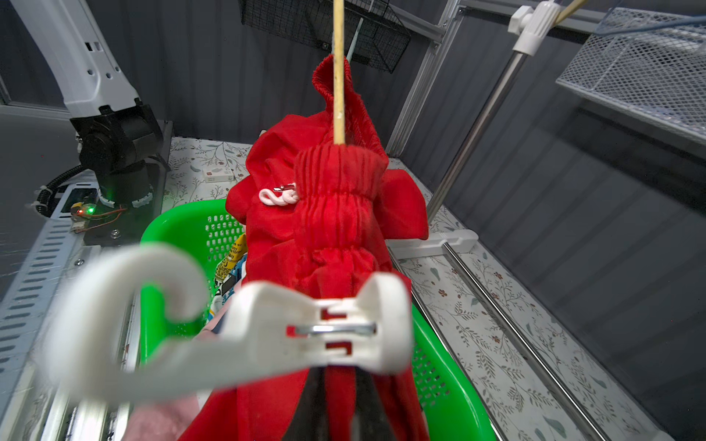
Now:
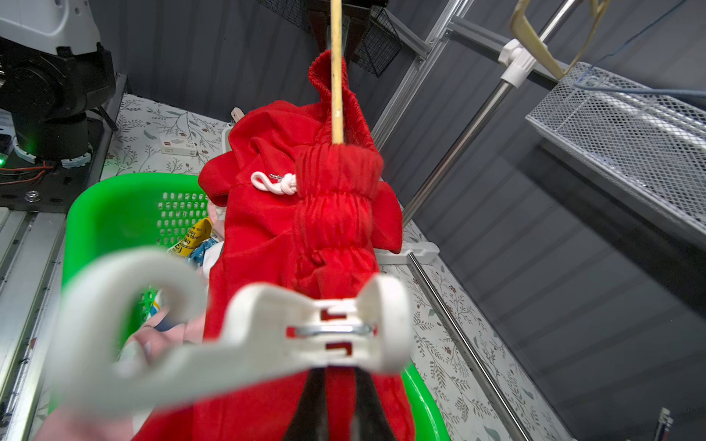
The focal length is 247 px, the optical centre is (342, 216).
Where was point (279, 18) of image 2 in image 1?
[291, 40]
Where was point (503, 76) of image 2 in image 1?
[515, 47]
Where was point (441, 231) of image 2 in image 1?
[479, 216]
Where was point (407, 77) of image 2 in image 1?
[424, 65]
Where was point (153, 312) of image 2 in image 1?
[210, 318]
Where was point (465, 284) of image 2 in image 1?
[513, 270]
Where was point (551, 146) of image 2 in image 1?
[594, 105]
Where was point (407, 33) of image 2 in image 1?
[416, 22]
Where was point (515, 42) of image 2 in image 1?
[524, 8]
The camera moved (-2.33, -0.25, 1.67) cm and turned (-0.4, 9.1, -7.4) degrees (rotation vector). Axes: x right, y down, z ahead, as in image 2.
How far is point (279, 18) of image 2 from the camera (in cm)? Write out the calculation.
Match in image 1: (291, 40)
Lens distortion: small, but non-square pixels can throw off triangulation
Depth by eye ~ 58.7 cm
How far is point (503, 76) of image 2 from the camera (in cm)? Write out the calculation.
Match in image 1: (515, 47)
Lens distortion: small, but non-square pixels can throw off triangulation
Depth by eye ~ 34.1 cm
